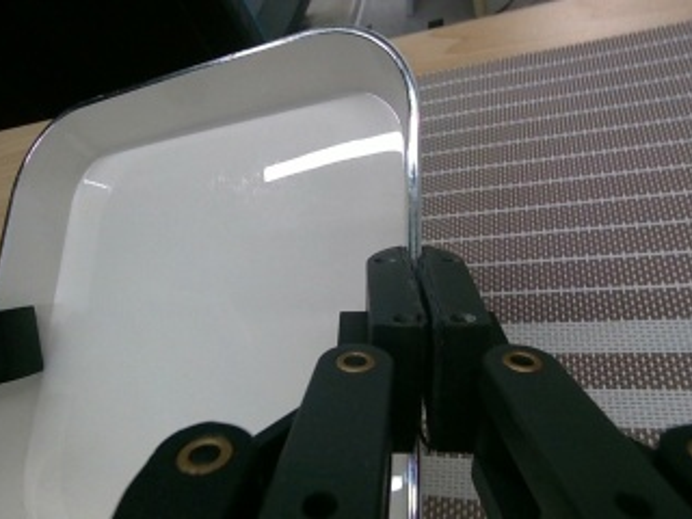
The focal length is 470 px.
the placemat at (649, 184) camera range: 16.8 cm.
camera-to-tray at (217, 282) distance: 13.3 cm.
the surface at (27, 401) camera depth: 14.6 cm.
